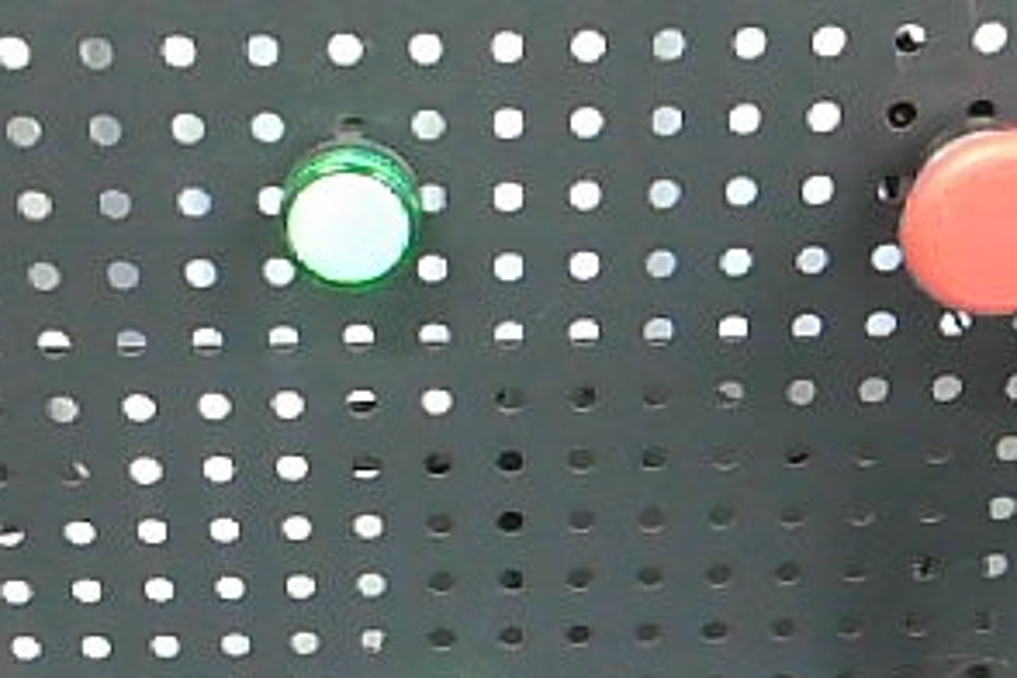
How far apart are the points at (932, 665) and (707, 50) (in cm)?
16.3
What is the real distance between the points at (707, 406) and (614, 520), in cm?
3.4
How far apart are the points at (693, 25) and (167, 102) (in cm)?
10.3
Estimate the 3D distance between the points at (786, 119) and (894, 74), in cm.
2.3
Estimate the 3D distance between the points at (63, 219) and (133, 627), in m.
0.101
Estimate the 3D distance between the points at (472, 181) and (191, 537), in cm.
10.4
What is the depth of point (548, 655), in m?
0.395
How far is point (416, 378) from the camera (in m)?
0.364
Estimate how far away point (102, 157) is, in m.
0.336
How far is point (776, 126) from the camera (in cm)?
34.0
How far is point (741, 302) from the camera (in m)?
0.357
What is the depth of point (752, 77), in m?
0.335
